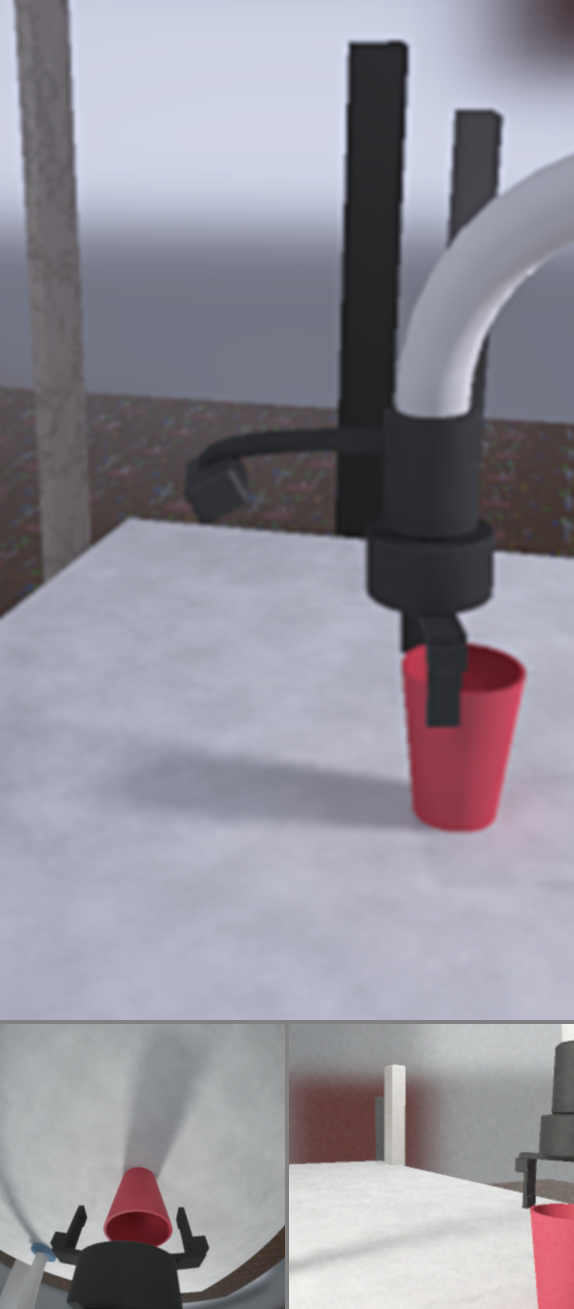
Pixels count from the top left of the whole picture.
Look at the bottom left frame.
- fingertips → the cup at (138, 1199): 2cm
